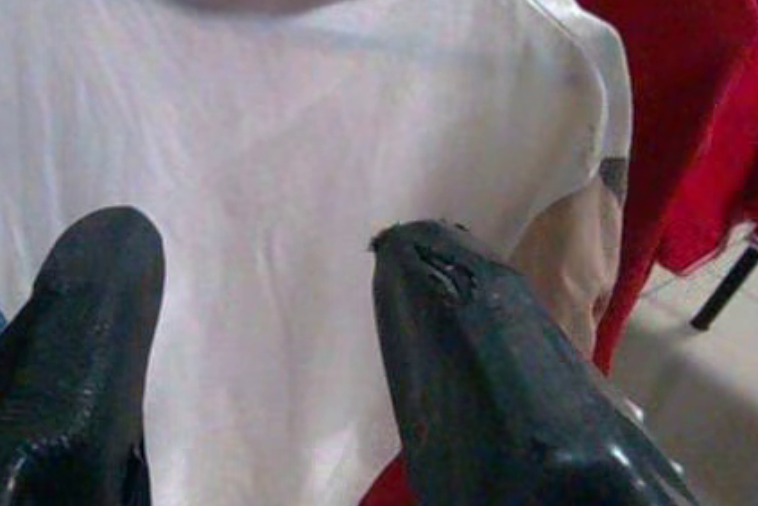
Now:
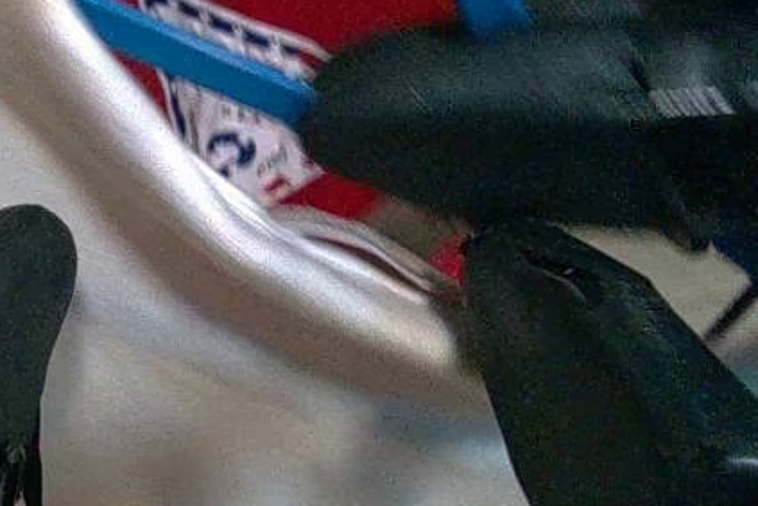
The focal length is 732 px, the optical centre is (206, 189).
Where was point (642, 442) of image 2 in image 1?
on the gripper
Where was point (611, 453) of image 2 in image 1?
on the gripper
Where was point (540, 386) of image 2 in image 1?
on the gripper
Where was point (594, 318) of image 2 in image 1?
on the gripper
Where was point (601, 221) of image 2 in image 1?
on the gripper
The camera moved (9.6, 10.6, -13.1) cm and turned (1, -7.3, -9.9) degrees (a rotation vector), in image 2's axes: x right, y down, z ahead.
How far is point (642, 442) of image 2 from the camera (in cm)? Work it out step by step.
Match in image 1: it moves with the camera, so can't triangulate
Depth ≈ 6.2 cm
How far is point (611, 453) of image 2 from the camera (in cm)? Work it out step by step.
Match in image 1: it moves with the camera, so can't triangulate
Depth ≈ 6.5 cm
